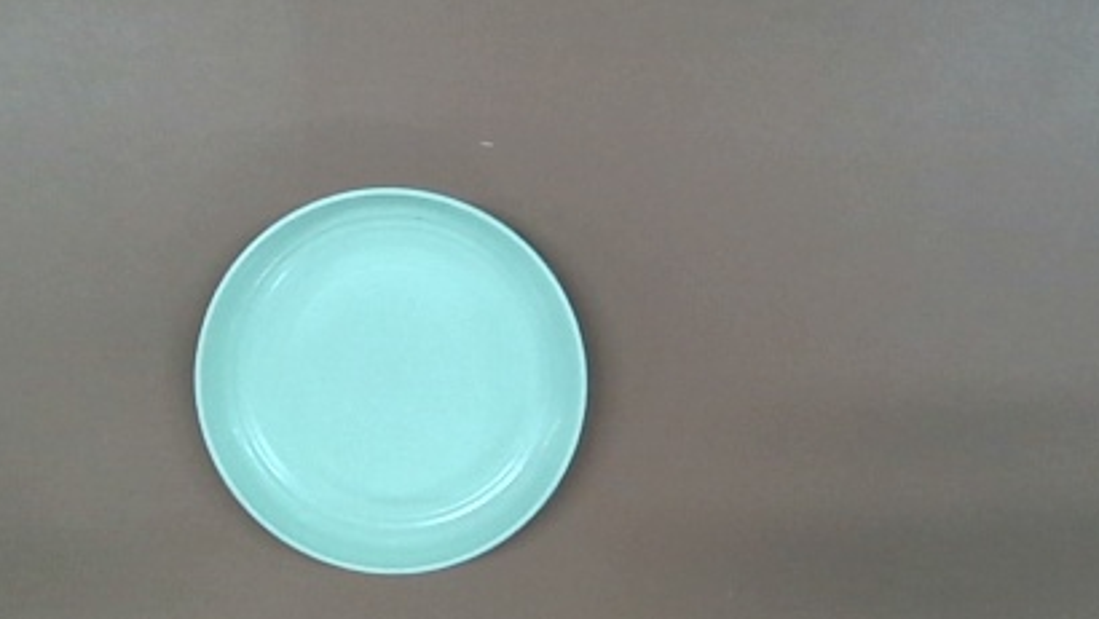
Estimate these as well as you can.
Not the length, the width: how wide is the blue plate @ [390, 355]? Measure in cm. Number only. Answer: 19.8
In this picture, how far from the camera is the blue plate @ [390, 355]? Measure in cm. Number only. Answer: 54.2
